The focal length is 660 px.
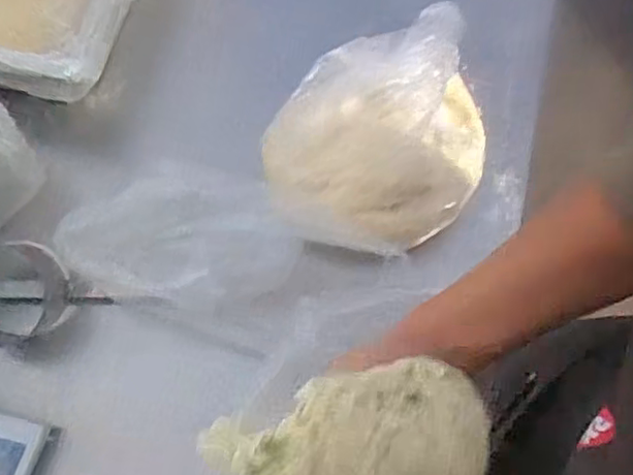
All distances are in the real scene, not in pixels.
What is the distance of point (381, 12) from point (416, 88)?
71.4 cm

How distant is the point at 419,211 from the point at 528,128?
8.96 inches

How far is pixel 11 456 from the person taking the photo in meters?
0.670

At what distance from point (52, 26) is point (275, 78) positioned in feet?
1.849

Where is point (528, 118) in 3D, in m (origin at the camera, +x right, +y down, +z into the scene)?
(0.286, -0.161, 0.853)

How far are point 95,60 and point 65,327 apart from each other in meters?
0.318

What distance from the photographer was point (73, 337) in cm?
78.3

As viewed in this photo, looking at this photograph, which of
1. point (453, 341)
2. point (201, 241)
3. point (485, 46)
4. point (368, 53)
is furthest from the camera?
point (485, 46)

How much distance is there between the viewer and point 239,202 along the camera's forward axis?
2.274 ft

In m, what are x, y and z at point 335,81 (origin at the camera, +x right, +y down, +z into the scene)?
(0.023, -0.181, 0.745)

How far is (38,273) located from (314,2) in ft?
2.424

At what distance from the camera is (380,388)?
0.413 metres

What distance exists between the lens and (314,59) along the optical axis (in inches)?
51.45

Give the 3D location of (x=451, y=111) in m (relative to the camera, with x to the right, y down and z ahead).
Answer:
(0.171, -0.158, 0.800)

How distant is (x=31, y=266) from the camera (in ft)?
2.441

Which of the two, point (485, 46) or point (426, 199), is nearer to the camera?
point (426, 199)

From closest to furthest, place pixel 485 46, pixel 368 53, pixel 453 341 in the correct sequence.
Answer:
1. pixel 453 341
2. pixel 368 53
3. pixel 485 46

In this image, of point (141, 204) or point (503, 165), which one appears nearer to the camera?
point (141, 204)

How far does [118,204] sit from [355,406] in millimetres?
408

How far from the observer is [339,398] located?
0.400 m

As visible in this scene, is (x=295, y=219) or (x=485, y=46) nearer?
(x=295, y=219)

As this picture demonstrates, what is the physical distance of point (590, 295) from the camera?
1.637 feet

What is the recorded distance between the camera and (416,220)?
2.406 ft
